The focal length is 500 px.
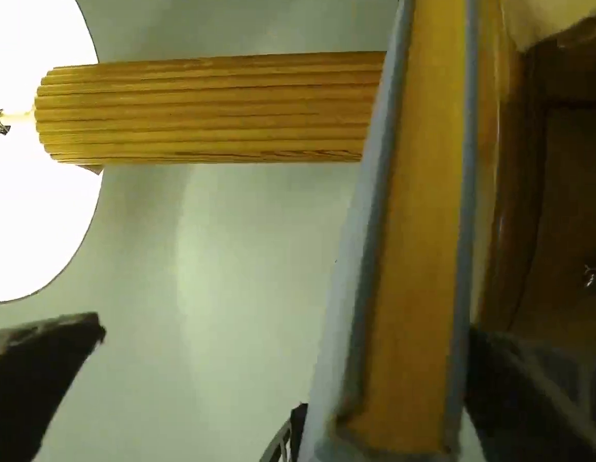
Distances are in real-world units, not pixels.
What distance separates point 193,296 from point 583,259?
647mm

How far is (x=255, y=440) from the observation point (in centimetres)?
76.5

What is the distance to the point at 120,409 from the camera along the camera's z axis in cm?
79.7

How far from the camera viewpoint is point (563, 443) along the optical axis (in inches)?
2.85

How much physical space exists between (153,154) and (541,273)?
389 mm

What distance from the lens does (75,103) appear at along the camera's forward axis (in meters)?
0.51

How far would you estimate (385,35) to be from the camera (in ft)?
3.26

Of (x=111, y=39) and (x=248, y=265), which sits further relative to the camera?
(x=111, y=39)

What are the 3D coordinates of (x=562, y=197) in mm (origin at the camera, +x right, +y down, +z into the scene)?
(159, -19, 297)

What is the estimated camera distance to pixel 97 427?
79.0 centimetres

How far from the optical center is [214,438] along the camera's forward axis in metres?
0.77

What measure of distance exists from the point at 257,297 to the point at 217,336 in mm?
92

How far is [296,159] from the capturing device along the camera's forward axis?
52.4 cm

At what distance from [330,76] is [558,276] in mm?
282

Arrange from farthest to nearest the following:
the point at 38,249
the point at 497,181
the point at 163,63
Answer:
1. the point at 38,249
2. the point at 163,63
3. the point at 497,181

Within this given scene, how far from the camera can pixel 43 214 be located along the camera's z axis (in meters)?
0.76

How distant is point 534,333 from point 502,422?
309 mm

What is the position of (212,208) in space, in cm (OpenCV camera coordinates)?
(-15.1, -3.8, 89.2)

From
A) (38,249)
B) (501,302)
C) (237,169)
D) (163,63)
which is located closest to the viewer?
(501,302)

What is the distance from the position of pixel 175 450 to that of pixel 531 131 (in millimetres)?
713

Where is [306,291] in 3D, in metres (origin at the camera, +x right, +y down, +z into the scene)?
(0.016, 0.100, 0.831)

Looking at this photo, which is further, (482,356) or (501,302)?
(501,302)

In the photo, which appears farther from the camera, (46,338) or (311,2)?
(311,2)
